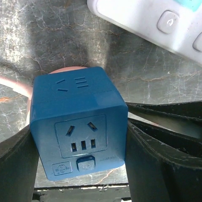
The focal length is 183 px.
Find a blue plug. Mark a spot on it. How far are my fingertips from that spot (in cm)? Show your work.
Where the fingertips would meet: pixel (81, 124), depth: about 14.9 cm
Blue plug: pixel (77, 122), depth: about 11.0 cm
Ahead = object depth - fingertip depth = 11.0 - 14.9 = -3.9 cm
Right of the fingertips: about -0.2 cm
Down from the fingertips: about -0.6 cm
Distance = sqrt(ahead^2 + right^2 + down^2) = sqrt((-3.9)^2 + (-0.2)^2 + (-0.6)^2) = 4.0 cm
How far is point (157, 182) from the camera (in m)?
0.076
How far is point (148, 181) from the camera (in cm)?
8.7
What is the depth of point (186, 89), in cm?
22.4
